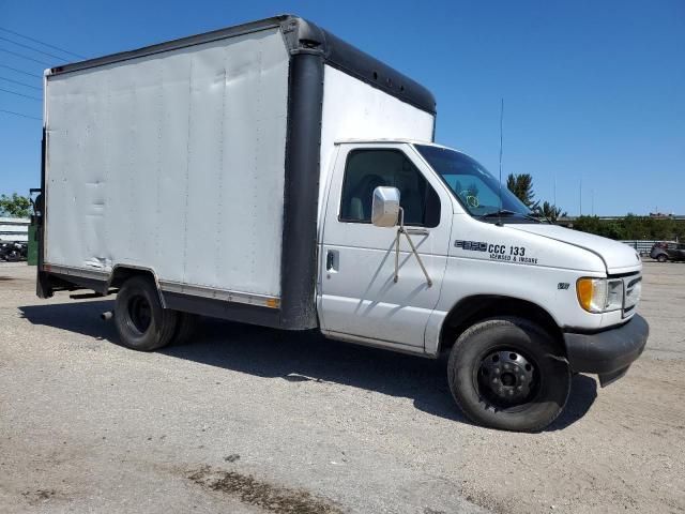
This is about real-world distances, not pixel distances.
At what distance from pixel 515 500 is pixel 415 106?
4660mm

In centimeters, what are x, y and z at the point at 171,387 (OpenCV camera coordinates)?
(-163, 124, 563)

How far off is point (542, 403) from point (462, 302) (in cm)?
98

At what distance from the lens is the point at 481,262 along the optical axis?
4.71m

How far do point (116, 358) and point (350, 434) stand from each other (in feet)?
11.1

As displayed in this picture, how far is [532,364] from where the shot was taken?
462cm

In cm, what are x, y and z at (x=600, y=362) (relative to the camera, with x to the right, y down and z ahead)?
(186, 76, 426)

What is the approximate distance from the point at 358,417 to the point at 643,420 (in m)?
2.44

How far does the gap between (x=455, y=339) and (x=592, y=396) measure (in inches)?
60.0

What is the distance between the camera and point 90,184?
719 cm

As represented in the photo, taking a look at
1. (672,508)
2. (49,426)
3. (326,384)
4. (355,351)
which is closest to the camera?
(672,508)

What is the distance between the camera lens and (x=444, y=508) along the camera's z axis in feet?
11.3

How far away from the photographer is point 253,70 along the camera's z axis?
18.5ft

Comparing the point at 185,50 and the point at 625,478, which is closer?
the point at 625,478

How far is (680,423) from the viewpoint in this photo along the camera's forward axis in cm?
497

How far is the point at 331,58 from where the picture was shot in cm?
544

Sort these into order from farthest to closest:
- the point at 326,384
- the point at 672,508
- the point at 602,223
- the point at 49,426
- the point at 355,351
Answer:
the point at 602,223 → the point at 355,351 → the point at 326,384 → the point at 49,426 → the point at 672,508

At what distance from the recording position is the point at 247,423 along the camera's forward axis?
15.4ft

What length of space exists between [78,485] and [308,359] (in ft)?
11.3

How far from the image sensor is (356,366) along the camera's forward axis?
6535 millimetres

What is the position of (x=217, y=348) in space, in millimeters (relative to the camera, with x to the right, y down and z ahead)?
(-1530, 1123, 7246)

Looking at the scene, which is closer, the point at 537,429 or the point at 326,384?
the point at 537,429

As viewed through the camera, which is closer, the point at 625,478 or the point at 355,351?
the point at 625,478
